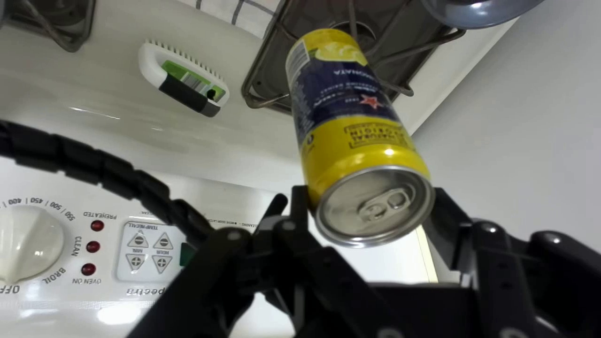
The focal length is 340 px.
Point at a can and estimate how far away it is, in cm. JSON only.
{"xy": [347, 89], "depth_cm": 16.1}
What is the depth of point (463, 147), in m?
0.50
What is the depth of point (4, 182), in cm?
26.2
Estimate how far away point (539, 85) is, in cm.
43.1
